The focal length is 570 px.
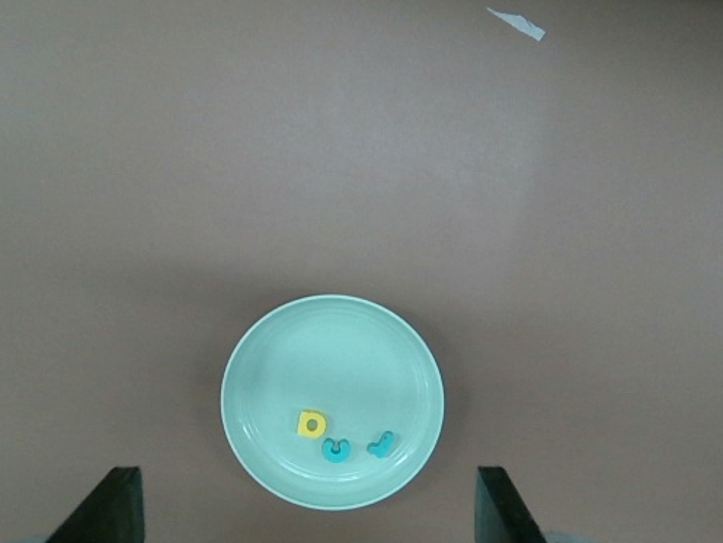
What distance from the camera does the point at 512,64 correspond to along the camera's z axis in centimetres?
49.2

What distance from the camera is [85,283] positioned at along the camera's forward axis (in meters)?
0.51

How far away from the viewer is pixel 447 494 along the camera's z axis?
53.5 centimetres

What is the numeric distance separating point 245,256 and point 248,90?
0.481ft

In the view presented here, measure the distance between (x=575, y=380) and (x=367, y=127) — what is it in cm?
29.9

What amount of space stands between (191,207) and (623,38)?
1.336 feet

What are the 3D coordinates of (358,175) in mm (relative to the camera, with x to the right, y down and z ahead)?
(-3, -85, 501)

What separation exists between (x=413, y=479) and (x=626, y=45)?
0.43 meters

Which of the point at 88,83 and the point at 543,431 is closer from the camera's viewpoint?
the point at 88,83

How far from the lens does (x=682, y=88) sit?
1.627 feet

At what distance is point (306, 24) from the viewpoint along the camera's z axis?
0.48m

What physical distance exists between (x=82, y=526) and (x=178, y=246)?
0.41 meters

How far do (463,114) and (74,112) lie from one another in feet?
1.13

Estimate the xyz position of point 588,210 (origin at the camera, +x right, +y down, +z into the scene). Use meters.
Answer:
(0.202, -0.055, 0.507)

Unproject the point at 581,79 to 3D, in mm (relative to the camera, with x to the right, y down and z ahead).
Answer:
(192, -168, 494)

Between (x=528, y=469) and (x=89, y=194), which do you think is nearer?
(x=89, y=194)

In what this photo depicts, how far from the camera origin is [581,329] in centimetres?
51.9

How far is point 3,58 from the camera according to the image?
1.589ft

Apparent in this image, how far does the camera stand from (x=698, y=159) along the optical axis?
1.650 feet

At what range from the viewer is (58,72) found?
0.49 meters

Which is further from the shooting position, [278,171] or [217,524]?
[217,524]
